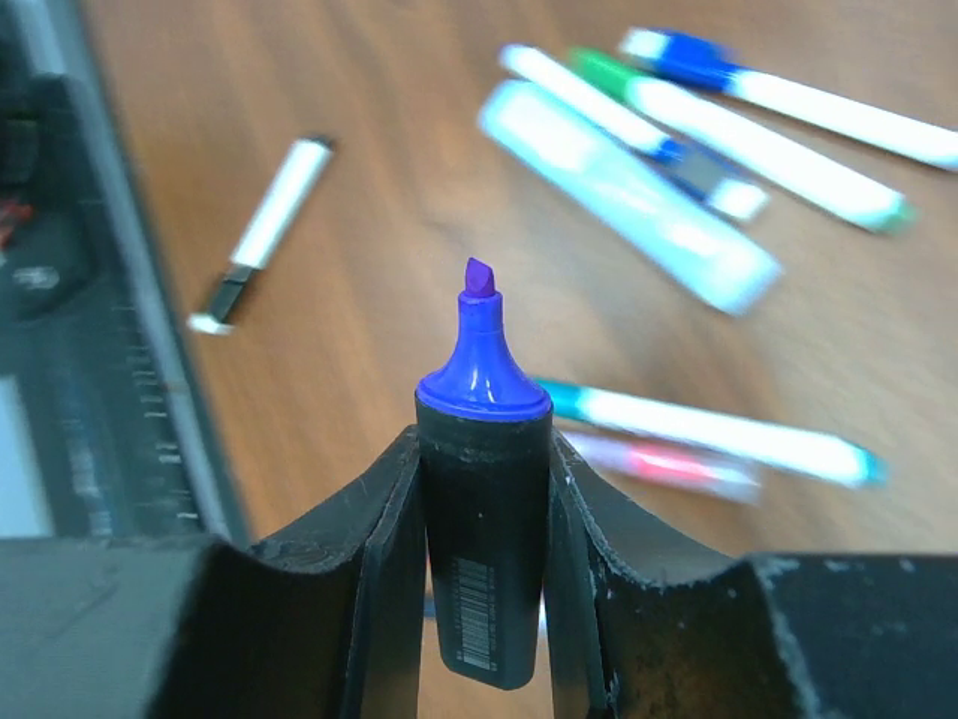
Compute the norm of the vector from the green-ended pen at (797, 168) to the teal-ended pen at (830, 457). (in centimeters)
9.3 centimeters.
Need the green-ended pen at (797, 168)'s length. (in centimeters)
12.7 centimeters.
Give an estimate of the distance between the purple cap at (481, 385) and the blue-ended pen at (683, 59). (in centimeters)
15.5 centimeters.
